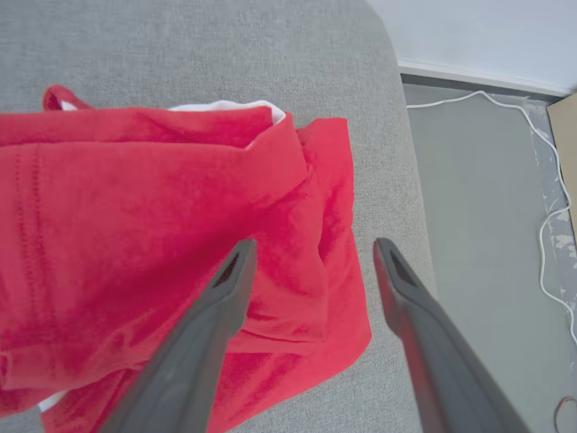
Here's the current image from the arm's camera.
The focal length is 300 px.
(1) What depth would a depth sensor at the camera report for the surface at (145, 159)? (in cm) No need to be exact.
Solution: 13 centimetres
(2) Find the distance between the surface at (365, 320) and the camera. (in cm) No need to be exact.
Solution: 22 centimetres
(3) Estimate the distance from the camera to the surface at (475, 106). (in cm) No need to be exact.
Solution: 79 centimetres
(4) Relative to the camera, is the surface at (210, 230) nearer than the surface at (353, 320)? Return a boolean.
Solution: true
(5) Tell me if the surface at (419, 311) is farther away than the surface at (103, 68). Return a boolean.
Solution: false
